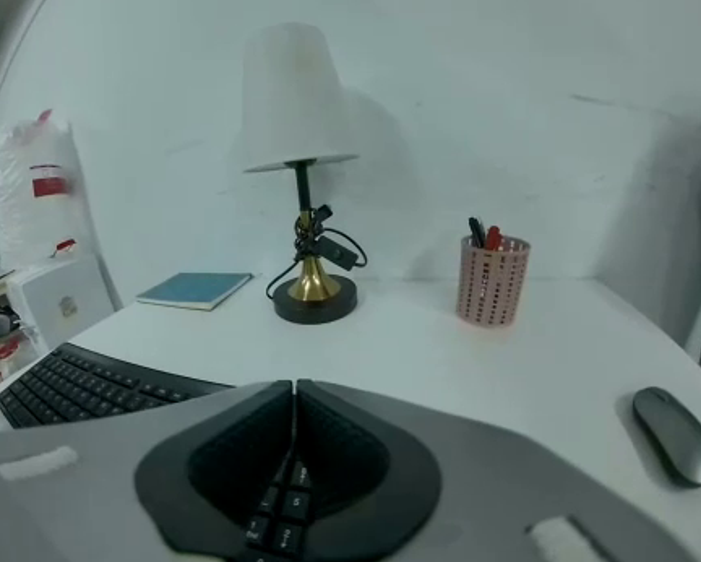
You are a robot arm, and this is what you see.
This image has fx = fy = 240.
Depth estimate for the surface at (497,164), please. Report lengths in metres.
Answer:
0.351
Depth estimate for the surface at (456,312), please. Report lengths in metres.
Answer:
0.340
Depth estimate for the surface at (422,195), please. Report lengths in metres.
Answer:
0.386
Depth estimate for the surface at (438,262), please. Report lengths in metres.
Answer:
0.426
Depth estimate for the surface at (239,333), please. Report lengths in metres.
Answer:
0.309
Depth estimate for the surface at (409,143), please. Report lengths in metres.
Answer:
0.356
